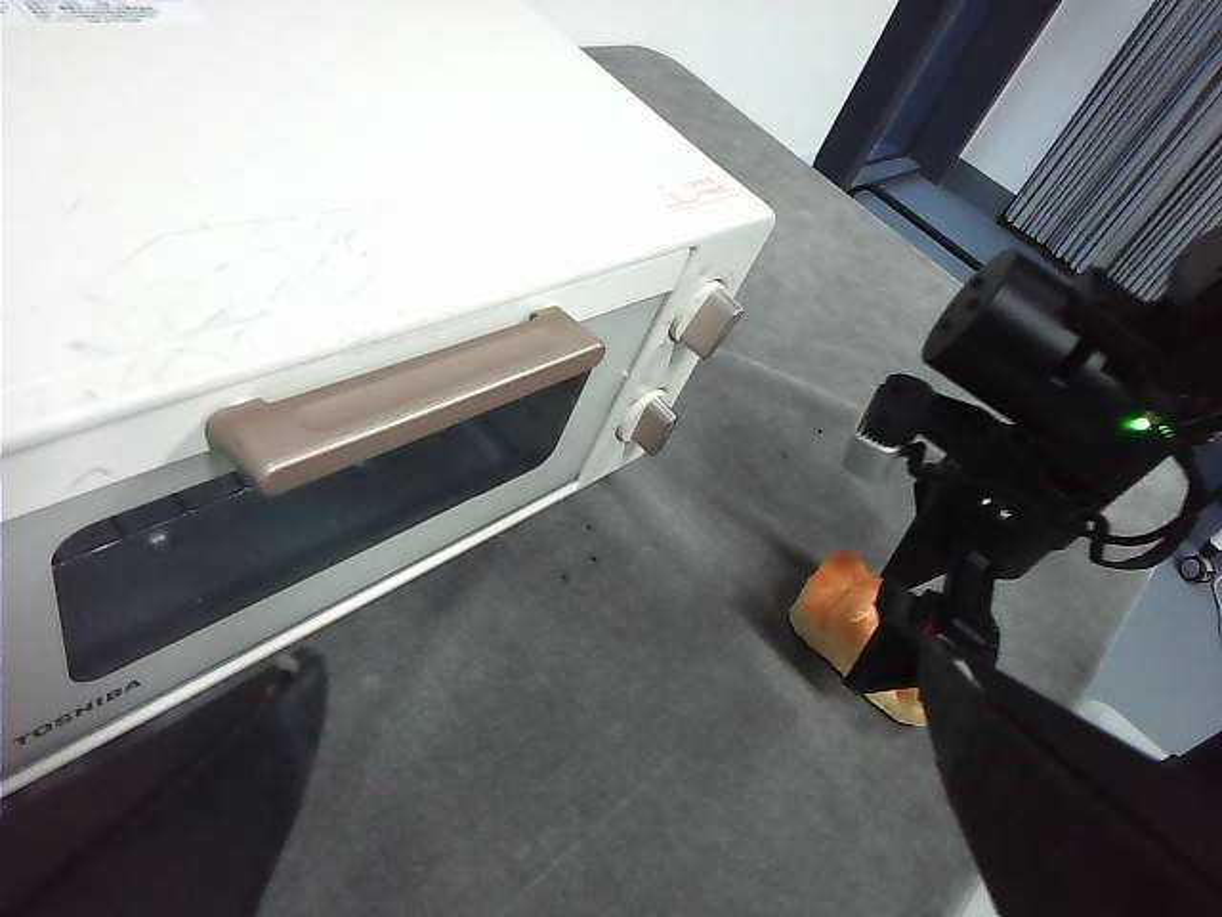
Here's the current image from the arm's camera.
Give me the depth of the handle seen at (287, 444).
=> Its depth is about 23.6 centimeters.
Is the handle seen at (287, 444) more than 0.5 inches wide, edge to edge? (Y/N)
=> Y
